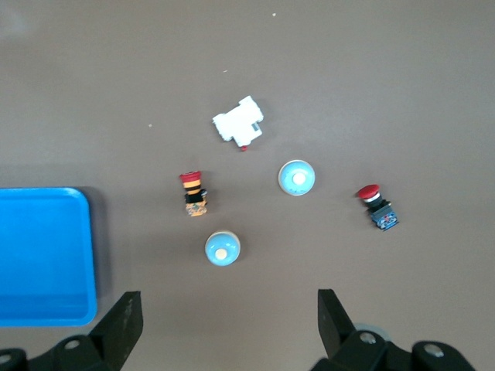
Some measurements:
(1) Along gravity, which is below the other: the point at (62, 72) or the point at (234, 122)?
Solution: the point at (62, 72)
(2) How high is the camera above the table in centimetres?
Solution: 54.7 cm
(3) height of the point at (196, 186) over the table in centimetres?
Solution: 2.6 cm
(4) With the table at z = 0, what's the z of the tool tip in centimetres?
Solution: 39.1 cm
